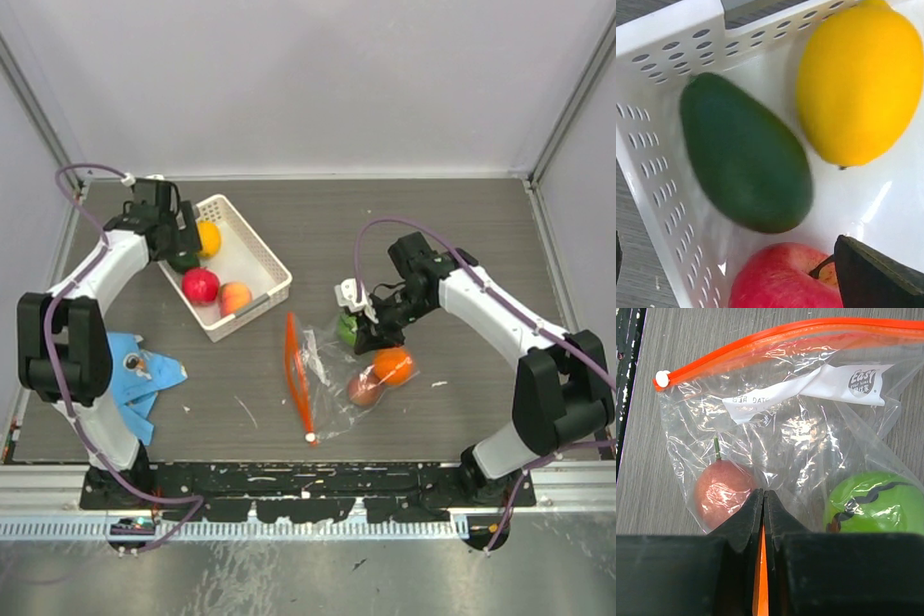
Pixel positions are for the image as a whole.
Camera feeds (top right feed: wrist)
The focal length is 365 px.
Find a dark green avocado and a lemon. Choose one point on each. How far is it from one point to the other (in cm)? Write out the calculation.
Dark green avocado: at (746, 156), depth ~ 19.0 cm
Lemon: at (860, 82), depth ~ 18.0 cm
Gap across the image ~ 6.7 cm
Depth gap = 19.0 - 18.0 = 1.0 cm
Total distance = sqrt(gap across the image**2 + depth gap**2) = sqrt(6.7**2 + 1.0**2) = 6.8 cm
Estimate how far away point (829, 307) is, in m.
0.183
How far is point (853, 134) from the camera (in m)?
0.190
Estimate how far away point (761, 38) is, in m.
0.200
